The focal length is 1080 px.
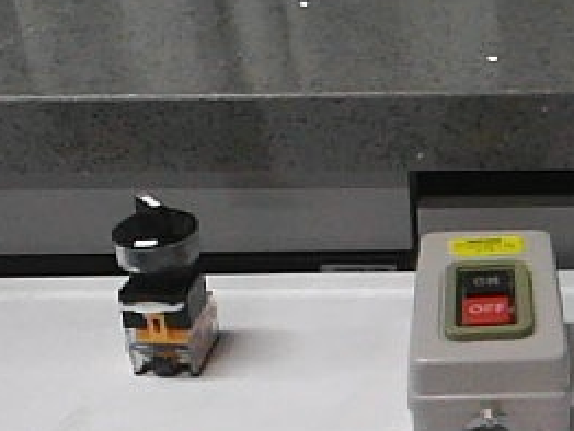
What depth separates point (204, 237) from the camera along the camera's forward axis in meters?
0.55

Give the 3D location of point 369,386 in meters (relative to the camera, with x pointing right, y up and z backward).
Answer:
(0.034, -0.071, -0.449)

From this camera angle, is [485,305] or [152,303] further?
[152,303]

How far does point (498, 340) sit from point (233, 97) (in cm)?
18.8

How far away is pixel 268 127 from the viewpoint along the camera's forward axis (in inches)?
19.92

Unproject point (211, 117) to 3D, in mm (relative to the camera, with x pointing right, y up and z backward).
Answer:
(-34, 46, -509)

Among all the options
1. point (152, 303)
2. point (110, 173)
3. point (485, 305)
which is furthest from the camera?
point (110, 173)

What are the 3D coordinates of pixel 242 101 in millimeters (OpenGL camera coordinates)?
(-20, 52, -503)

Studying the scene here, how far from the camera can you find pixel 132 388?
46.8cm

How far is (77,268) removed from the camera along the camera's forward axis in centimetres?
57.3

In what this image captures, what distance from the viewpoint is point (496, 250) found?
43.7cm

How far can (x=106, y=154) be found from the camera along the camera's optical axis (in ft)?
1.73

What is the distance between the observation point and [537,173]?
0.51 meters

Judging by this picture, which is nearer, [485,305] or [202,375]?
[485,305]

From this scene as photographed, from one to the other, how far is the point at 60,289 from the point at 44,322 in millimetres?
31

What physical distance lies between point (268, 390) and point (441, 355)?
0.10m

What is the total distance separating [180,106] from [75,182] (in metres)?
0.07

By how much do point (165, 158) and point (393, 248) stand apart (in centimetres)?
12.0

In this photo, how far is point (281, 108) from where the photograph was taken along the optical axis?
50.1 centimetres

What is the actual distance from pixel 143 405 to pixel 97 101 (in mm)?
147

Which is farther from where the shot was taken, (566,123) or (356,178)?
(356,178)

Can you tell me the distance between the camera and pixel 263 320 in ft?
1.67

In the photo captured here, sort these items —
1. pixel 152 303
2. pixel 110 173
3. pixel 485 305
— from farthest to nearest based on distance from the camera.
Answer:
pixel 110 173 > pixel 152 303 > pixel 485 305
